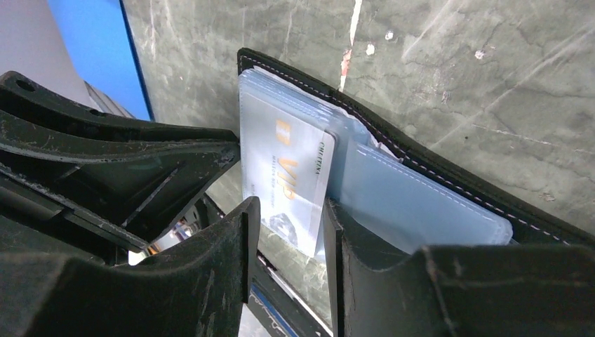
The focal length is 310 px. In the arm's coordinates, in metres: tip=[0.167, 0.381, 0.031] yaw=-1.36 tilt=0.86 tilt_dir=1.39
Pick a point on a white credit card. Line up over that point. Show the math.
White credit card: pixel (288, 149)
Spot straight below the gripper: (303, 198)
Offset right in the picture ≈ -0.009 m
Offset up in the picture ≈ 0.025 m
Picture right, in the arm's axes = (cos(yaw), sin(yaw)) = (cos(-1.36), sin(-1.36)) = (0.209, -0.978)
Picture up, in the arm's axes = (-sin(yaw), cos(yaw)) = (0.978, 0.209)
Move = offset right * picture right + offset up * picture up = -0.009 * (0.209, -0.978) + 0.025 * (0.978, 0.209) = (0.023, 0.014) m
Target = tip + move = (0.167, 0.381) + (0.023, 0.014) = (0.190, 0.395) m
Length of the move = sqrt(0.023^2 + 0.014^2) = 0.027 m
Lined up before moving (within 0.02 m)? 0.027 >= 0.02, so no
